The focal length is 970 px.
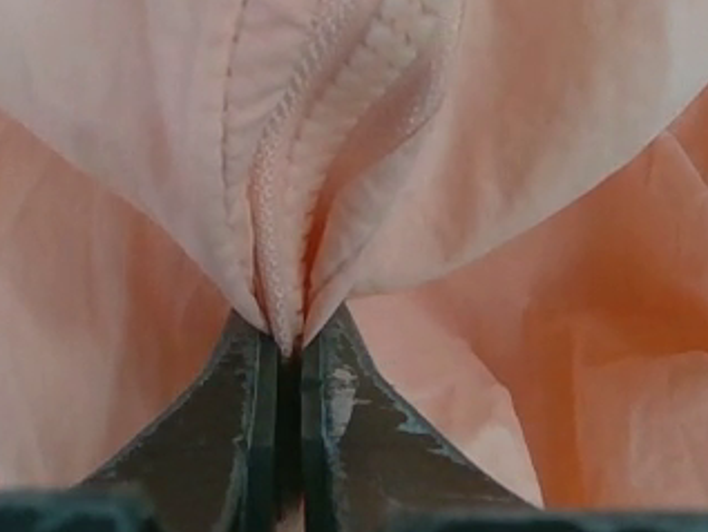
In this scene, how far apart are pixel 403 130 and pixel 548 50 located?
2.5 cm

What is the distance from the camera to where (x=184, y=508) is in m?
0.073

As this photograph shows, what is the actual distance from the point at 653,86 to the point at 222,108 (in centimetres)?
5.6

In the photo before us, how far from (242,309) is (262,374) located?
0.034ft

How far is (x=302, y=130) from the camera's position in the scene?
105 mm

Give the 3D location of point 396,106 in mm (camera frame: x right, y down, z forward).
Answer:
(5, -18, 106)

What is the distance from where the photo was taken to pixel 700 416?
0.656 ft

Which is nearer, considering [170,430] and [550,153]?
[170,430]

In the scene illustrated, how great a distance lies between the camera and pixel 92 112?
109 mm

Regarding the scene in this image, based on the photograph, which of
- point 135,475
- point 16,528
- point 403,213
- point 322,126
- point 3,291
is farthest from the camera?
point 3,291

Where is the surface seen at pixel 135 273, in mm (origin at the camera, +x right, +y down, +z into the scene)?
(-35, 1, 152)

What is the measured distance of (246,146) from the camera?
0.338 ft

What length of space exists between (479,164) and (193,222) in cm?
4.0

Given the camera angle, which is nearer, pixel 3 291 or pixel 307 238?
pixel 307 238

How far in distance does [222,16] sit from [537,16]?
43 mm

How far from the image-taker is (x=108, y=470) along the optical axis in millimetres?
84

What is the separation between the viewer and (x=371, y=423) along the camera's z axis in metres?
0.095

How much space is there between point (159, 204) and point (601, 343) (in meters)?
0.136

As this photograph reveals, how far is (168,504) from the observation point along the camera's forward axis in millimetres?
75

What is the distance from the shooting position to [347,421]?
9.6cm

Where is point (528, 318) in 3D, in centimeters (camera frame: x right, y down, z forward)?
(4.0, 1.2, 22.5)

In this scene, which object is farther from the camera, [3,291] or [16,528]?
[3,291]

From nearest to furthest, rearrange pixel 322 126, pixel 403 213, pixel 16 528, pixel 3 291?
pixel 16 528 → pixel 322 126 → pixel 403 213 → pixel 3 291
